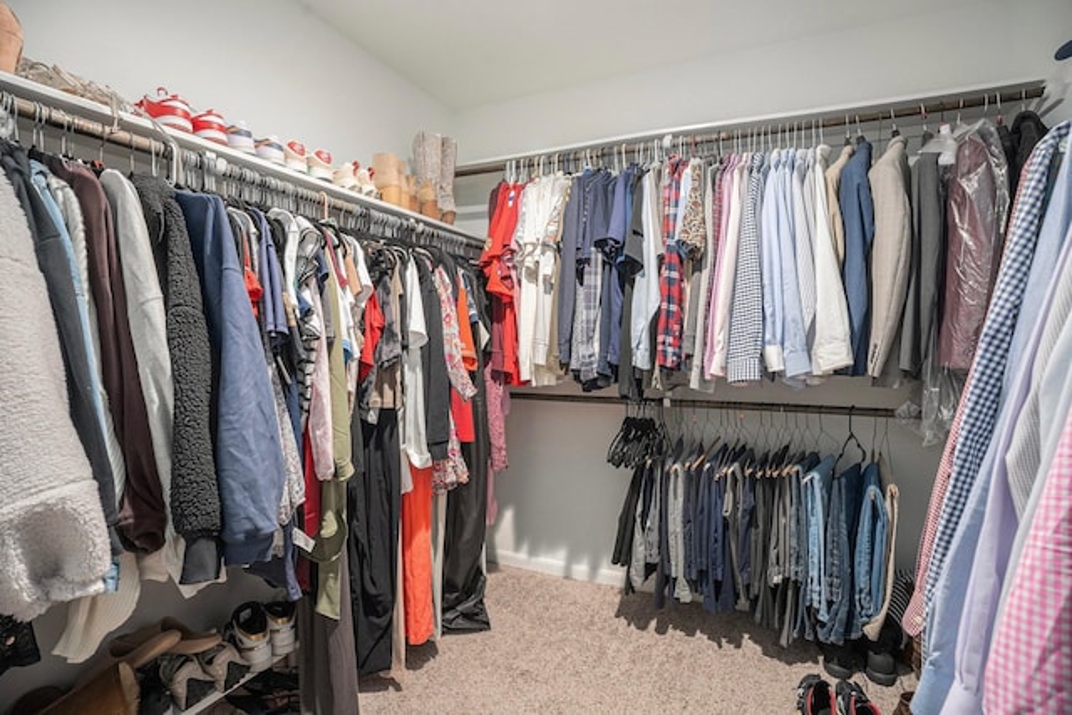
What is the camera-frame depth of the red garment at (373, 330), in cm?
150.4
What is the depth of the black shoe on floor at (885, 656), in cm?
170.8
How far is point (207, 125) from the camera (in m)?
1.342
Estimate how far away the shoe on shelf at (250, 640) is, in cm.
146.6
